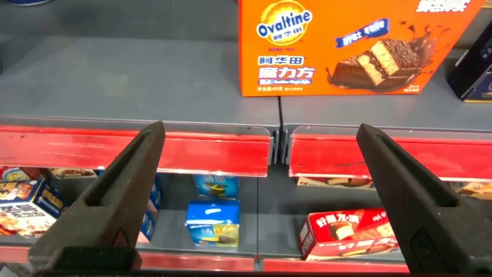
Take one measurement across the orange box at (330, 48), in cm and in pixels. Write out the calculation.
Physical size ~ 18.9 cm
Opposite edges: (241, 48), (451, 48)
Size in pixels = 451 - 241 = 210 px
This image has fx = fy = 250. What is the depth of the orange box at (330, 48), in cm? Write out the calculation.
Distance from the camera = focal length * physical size / size in pixels = 250 * 18.9 / 210 = 22.5 cm
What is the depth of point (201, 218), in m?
0.467
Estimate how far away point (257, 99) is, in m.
0.262
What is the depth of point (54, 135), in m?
0.225
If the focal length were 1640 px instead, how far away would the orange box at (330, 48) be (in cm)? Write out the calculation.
Distance from the camera = focal length * physical size / size in pixels = 1640 * 18.9 / 210 = 147.6 cm
